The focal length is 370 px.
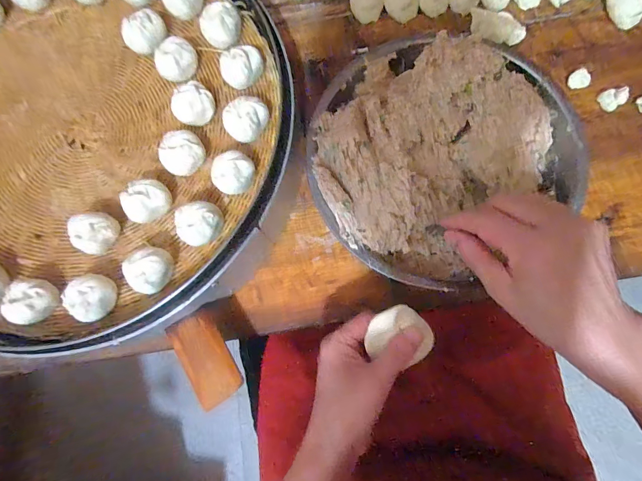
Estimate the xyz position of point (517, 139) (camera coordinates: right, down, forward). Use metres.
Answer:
(0.190, -0.098, 0.353)

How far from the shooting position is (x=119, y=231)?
0.353 metres

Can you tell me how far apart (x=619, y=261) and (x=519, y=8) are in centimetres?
33.7

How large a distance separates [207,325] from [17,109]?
31.5cm

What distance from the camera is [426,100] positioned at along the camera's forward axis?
13.21 inches

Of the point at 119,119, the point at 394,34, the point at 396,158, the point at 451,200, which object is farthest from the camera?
the point at 394,34

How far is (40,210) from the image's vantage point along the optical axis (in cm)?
37.7

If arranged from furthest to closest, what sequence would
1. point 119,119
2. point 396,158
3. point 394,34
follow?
point 394,34
point 119,119
point 396,158

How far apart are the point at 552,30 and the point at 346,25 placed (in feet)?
0.857

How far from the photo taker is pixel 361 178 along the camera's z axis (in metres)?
0.323

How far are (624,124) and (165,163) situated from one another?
20.28 inches

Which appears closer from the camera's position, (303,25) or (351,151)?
(351,151)

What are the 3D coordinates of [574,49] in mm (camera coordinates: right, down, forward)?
(313, -236, 451)

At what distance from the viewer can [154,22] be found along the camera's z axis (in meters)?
0.384

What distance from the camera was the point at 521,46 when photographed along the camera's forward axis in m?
0.461

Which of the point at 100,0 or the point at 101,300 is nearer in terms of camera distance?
the point at 101,300

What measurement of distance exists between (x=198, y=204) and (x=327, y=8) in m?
0.340

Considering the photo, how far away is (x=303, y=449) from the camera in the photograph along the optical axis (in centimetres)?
30.7

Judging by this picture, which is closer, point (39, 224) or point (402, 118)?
point (402, 118)

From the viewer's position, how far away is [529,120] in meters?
0.355

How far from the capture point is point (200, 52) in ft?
1.318

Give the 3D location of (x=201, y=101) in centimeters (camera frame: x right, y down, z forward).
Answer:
(-11.9, -13.9, 36.5)

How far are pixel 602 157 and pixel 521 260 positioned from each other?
0.912ft
